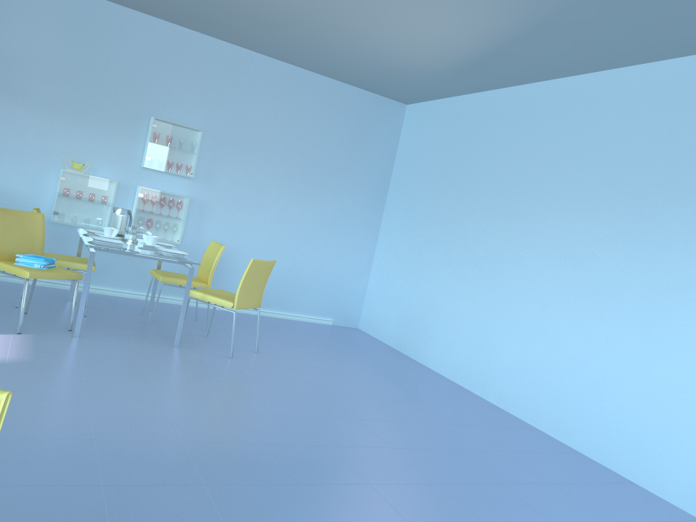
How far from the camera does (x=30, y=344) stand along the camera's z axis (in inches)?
136

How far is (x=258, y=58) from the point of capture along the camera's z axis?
5762 mm

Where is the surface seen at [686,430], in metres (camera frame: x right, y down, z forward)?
(1.74, 0.87, 3.10)

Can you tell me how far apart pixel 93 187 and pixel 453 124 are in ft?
10.7

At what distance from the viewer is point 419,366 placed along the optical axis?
17.2 feet

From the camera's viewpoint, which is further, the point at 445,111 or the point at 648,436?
the point at 445,111

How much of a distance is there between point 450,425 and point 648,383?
3.71ft

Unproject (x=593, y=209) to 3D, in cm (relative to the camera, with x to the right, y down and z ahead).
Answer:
(161, -34, 394)

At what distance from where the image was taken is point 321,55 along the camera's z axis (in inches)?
211

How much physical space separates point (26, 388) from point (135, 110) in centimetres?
324

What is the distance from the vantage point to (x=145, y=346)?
3.95m

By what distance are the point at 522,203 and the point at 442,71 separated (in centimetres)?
138

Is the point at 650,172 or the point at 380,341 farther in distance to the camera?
the point at 380,341

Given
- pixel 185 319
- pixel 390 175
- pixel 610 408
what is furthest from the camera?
pixel 390 175

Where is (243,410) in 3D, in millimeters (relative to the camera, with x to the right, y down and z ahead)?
(-538, 770, 3109)

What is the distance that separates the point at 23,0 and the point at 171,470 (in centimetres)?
434

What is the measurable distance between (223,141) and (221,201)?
573mm

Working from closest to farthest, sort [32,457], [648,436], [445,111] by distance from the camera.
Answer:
1. [32,457]
2. [648,436]
3. [445,111]

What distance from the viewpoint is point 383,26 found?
14.2 feet

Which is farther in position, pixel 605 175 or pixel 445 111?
pixel 445 111

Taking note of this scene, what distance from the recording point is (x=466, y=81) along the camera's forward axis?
5218mm

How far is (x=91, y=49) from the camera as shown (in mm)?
5118

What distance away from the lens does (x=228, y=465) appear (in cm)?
241
